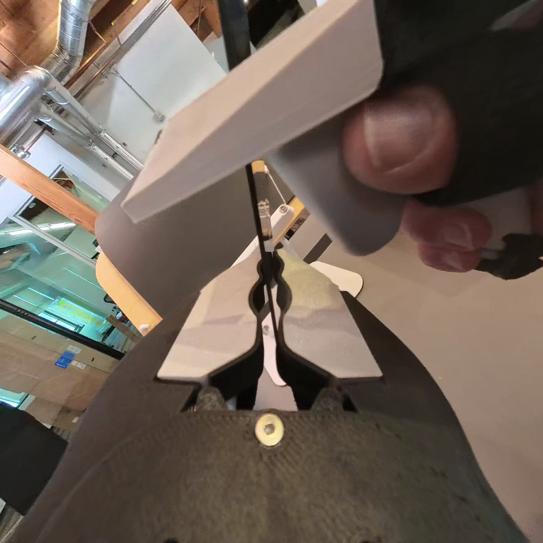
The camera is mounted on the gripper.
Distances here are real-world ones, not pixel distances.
How far is pixel (162,44) located from pixel (83,184)?
Roughly 8.2 ft
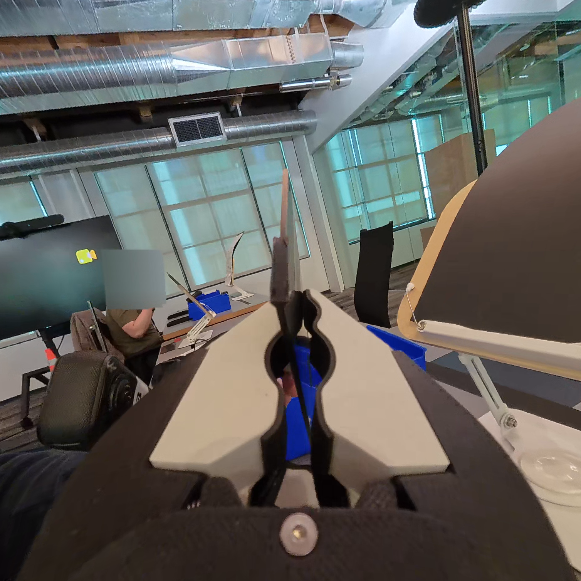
How far is pixel (316,27) located from pixel (54,321)?
Roughly 13.8 ft
